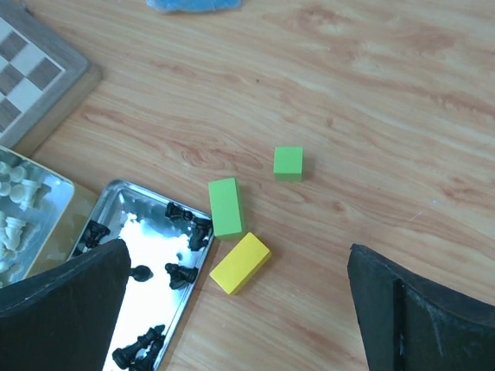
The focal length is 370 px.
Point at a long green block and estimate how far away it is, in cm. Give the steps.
Location: (226, 209)
Endpoints: (222, 180), (230, 237)
Size in the image = √((230 - 222)² + (237 - 180)²) = 58 px
Real size ≈ 5.2 cm
Depth = focal length · real size / size in the image = 370 · 5.2 / 58 = 33.2 cm
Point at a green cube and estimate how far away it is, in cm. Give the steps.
Location: (287, 154)
Endpoints: (288, 147), (288, 180)
Size in the image = 180 - 147 = 33 px
Real size ≈ 3.0 cm
Depth = focal length · real size / size in the image = 370 · 3.0 / 33 = 33.6 cm
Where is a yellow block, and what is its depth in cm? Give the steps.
Location: (249, 254)
Endpoints: (220, 285), (261, 242)
Size in the image = √((261 - 220)² + (285 - 242)²) = 59 px
Real size ≈ 4.9 cm
Depth = focal length · real size / size in the image = 370 · 4.9 / 59 = 30.7 cm
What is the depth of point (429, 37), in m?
0.363
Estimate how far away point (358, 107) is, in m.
0.356
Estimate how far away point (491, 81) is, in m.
0.343
